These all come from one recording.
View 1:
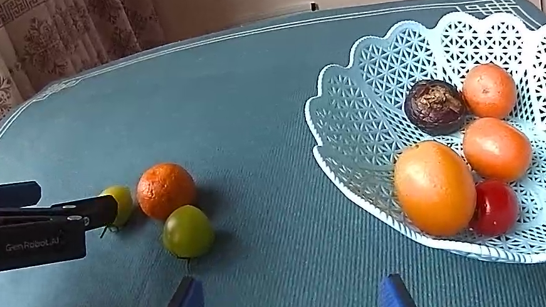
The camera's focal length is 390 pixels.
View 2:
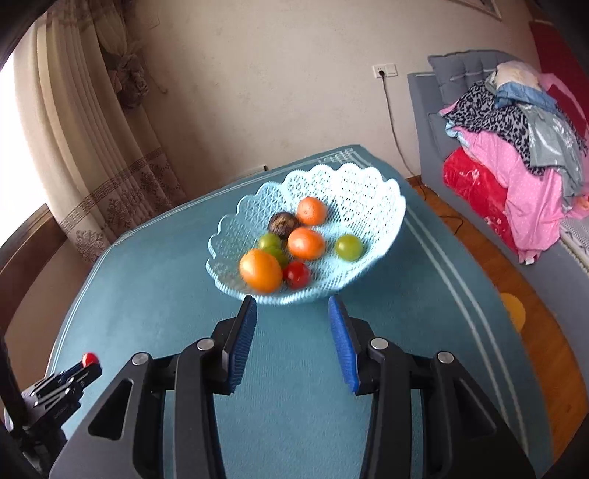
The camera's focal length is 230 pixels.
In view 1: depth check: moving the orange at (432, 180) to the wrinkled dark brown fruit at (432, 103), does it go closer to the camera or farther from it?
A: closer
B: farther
B
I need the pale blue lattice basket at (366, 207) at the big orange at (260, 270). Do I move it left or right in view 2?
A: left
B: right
A
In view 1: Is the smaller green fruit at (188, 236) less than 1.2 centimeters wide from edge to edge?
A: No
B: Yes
A
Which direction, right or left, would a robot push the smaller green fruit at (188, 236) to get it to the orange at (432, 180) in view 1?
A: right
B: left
A
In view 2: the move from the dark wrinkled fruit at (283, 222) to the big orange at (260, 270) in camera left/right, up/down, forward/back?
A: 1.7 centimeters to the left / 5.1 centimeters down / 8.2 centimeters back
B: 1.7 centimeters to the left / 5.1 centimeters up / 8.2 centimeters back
A
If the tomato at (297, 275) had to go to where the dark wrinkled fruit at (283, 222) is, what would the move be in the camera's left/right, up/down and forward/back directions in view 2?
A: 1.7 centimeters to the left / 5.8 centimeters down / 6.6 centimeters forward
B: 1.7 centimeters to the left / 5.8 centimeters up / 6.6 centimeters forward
B
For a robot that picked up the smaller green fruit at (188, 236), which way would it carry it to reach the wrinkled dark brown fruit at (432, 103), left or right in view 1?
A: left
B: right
B
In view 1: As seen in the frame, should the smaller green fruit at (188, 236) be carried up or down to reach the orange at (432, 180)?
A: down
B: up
B
